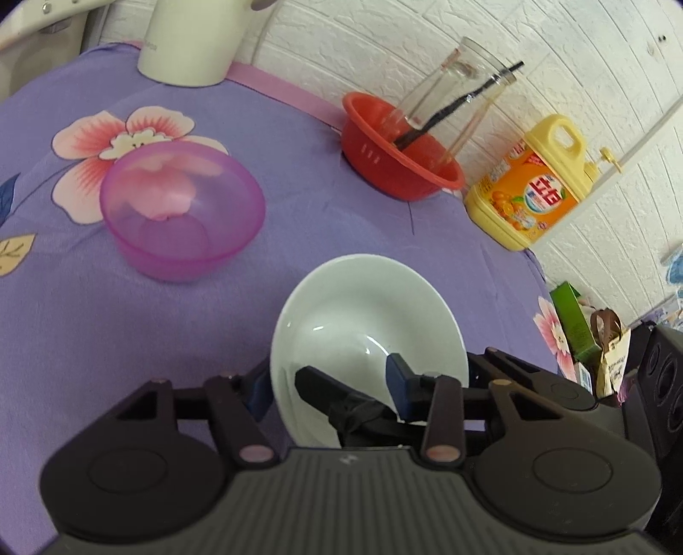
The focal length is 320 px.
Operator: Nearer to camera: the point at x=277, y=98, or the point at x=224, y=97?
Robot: the point at x=224, y=97
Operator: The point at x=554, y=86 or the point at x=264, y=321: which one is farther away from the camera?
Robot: the point at x=554, y=86
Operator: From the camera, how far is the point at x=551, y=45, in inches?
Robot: 12.5 inches
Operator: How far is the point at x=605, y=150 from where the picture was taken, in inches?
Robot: 14.3 inches
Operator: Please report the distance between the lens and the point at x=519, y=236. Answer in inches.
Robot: 19.0 inches
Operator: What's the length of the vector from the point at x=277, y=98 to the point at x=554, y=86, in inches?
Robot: 17.6 inches
